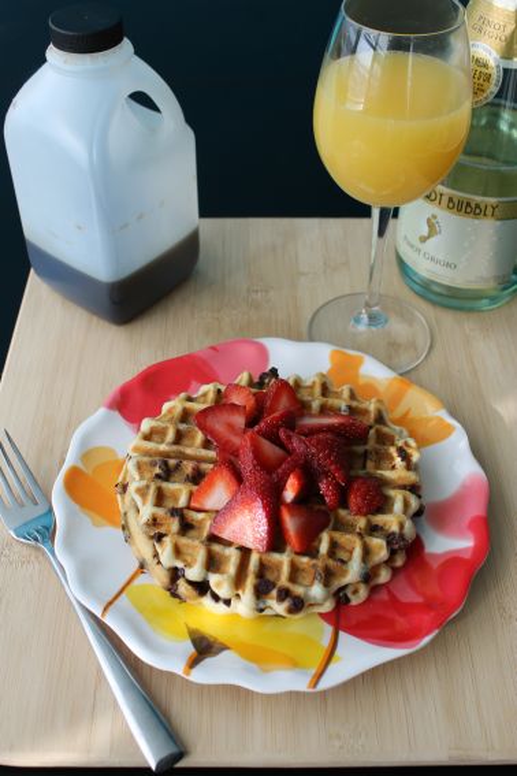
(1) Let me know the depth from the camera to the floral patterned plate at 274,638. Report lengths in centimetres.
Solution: Roughly 70.4 cm
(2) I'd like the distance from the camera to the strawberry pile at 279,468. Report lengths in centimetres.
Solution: Roughly 73.4 cm
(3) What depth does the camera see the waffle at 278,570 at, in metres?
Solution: Roughly 0.710 m
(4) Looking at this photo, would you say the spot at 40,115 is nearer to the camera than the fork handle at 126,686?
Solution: No
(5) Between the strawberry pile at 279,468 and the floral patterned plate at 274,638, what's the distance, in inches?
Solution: Roughly 3.7 in
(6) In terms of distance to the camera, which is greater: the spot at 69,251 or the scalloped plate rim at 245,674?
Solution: The spot at 69,251
